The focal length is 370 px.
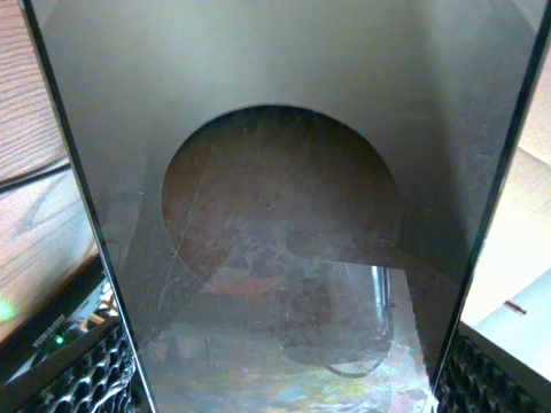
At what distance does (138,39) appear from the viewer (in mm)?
64

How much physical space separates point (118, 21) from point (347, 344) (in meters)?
0.084

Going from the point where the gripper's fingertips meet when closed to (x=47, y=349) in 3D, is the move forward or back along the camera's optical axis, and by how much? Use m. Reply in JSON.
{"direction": "forward", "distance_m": 0.318}

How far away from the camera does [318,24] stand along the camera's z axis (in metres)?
0.061

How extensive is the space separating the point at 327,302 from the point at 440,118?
0.047m

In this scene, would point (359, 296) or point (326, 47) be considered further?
point (359, 296)

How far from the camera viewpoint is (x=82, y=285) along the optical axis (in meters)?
0.473

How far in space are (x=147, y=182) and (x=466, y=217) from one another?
2.55 inches

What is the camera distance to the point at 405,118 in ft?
0.217

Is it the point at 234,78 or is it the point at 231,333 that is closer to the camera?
the point at 234,78

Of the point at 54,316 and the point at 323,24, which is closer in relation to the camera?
the point at 323,24

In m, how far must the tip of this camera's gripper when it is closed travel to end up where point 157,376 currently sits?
0.039

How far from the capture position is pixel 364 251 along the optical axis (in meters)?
0.080

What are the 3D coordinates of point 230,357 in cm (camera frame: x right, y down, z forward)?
(-1.2, 4.0, 9.8)

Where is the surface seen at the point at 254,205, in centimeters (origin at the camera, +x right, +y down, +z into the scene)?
(-0.4, 0.0, 7.8)

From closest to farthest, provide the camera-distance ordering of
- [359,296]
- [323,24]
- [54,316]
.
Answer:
[323,24] < [359,296] < [54,316]

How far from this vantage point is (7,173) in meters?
0.254

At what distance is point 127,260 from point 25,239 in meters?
0.296

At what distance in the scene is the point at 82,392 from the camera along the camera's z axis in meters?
0.071

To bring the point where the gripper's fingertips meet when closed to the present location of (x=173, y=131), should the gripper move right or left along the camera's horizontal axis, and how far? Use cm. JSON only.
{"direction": "left", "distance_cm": 2.2}

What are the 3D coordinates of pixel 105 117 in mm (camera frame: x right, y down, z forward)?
(-32, -17, 71)

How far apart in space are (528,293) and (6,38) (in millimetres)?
3847

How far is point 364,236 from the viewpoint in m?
0.078

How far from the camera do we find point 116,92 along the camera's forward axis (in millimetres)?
68

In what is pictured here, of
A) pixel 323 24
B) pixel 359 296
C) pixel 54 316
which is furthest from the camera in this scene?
pixel 54 316

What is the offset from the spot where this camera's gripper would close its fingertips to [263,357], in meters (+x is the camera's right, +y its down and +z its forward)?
(-0.005, 0.006, 0.002)
